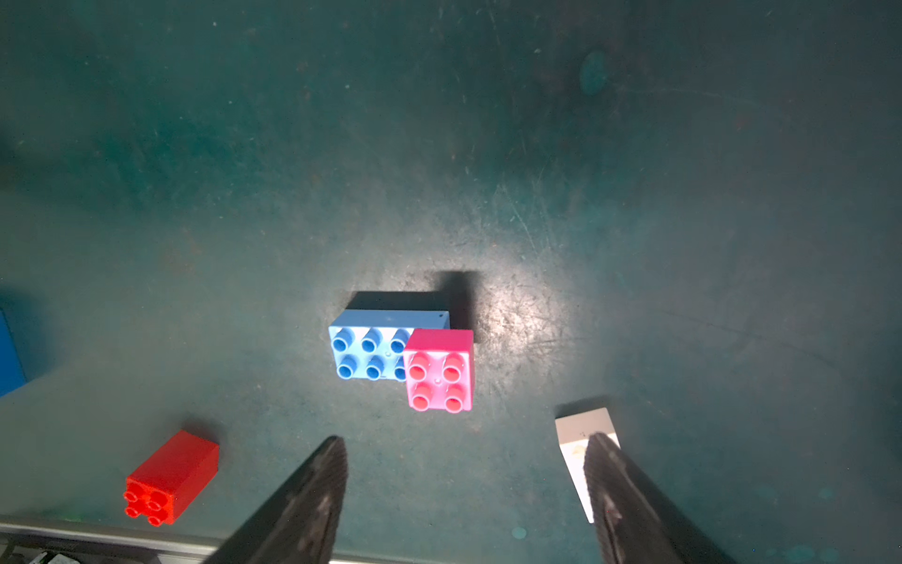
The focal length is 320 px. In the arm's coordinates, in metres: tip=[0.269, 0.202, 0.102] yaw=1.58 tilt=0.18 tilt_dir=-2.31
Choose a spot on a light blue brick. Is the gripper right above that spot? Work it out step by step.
Light blue brick: pixel (370, 349)
Spot straight below the gripper: (473, 347)
Error right in the image ≈ -0.056 m
Error up in the image ≈ -0.011 m
Image right, in the arm's axes = (cos(yaw), sin(yaw)) = (cos(1.58), sin(1.58)) = (-0.009, 1.000)
Image up, in the arm's axes = (-sin(yaw), cos(yaw)) = (-1.000, -0.009)
Move = error right × image right + error up × image up = -0.056 × (-0.009, 1.000) + (-0.011) × (-1.000, -0.009) = (0.012, -0.056) m
Goal = tip + move = (0.269, 0.202) + (0.012, -0.056) = (0.281, 0.146) m
Distance to move = √(0.012² + (-0.056)²) = 0.057 m
Lined up (within 0.02 m)? 0.057 ≥ 0.02, so no
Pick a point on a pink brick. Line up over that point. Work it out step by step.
Pink brick: pixel (439, 370)
Spot straight below the gripper: (473, 347)
Error right in the image ≈ -0.015 m
Error up in the image ≈ -0.010 m
Image right, in the arm's axes = (cos(yaw), sin(yaw)) = (cos(1.58), sin(1.58)) = (-0.009, 1.000)
Image up, in the arm's axes = (-sin(yaw), cos(yaw)) = (-1.000, -0.009)
Move = error right × image right + error up × image up = -0.015 × (-0.009, 1.000) + (-0.010) × (-1.000, -0.009) = (0.010, -0.015) m
Goal = tip + move = (0.269, 0.202) + (0.010, -0.015) = (0.279, 0.187) m
Distance to move = √(0.010² + (-0.015)²) = 0.018 m
Lined up before the move (within 0.02 m)? 0.018 < 0.02, so yes
